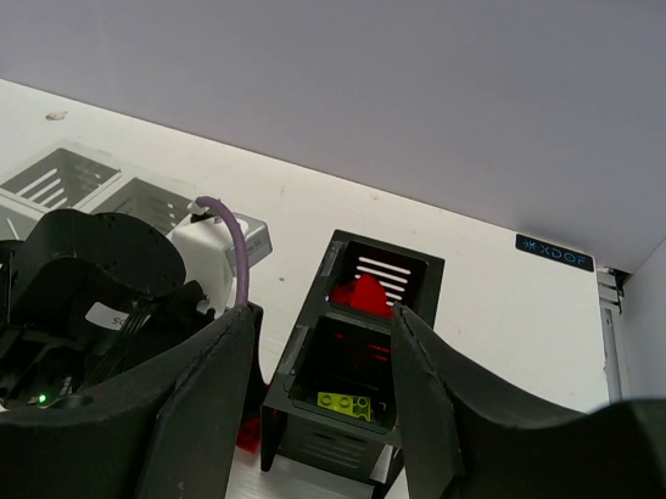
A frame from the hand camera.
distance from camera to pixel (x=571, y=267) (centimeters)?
About 64.4 cm
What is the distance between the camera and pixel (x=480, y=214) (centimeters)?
About 68.2 cm
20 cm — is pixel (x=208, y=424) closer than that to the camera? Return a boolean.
True
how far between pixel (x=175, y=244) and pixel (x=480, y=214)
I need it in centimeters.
About 48.3 cm
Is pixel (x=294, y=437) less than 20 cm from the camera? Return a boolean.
False
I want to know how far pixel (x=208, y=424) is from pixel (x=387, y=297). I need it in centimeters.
About 38.3 cm
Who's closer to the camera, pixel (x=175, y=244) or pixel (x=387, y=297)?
Pixel (x=175, y=244)
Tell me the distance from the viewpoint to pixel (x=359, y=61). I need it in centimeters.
About 59.1 cm
